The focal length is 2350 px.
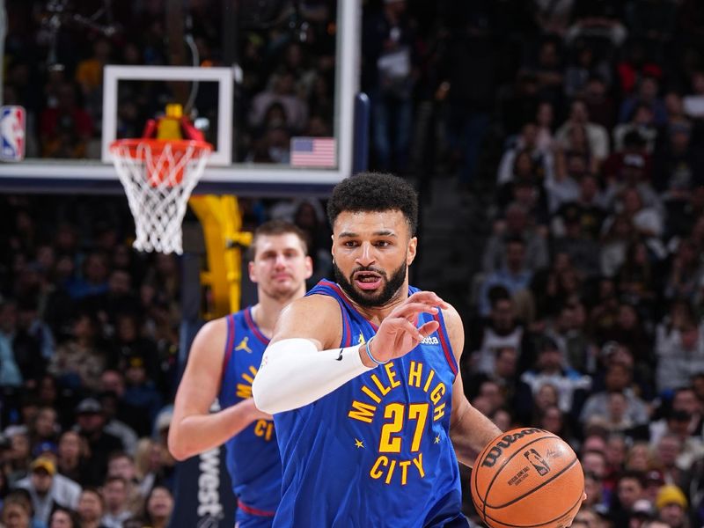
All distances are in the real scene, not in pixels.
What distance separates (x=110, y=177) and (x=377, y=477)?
7.10m

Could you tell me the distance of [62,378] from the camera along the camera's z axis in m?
22.4

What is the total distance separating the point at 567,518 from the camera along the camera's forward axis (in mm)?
8195

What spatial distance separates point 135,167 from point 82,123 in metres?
3.39

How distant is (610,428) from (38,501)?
16.5 feet

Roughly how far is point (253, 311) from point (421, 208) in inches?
472

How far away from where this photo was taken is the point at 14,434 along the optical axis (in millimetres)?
20453

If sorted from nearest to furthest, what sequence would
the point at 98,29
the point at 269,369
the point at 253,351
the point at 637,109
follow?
the point at 269,369 → the point at 253,351 → the point at 98,29 → the point at 637,109

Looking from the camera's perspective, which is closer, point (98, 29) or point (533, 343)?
point (98, 29)

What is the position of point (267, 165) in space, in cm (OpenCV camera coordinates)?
(-53, -62, 1477)

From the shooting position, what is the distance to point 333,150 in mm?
14695

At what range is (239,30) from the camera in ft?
53.8

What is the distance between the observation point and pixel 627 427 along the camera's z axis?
20531mm

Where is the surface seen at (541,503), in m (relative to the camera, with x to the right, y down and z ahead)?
(0.65, 0.82, 8.08)

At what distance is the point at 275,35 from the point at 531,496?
33.7 ft

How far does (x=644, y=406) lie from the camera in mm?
21078

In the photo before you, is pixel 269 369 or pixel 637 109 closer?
pixel 269 369

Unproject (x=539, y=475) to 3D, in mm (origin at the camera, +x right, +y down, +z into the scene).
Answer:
(646, 731, 8109)

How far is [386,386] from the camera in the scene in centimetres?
784

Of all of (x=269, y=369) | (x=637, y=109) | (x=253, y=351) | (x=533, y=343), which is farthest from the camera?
(x=637, y=109)

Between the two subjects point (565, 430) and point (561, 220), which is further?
point (561, 220)

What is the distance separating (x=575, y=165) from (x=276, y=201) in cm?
356

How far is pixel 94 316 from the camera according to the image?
23.3 meters
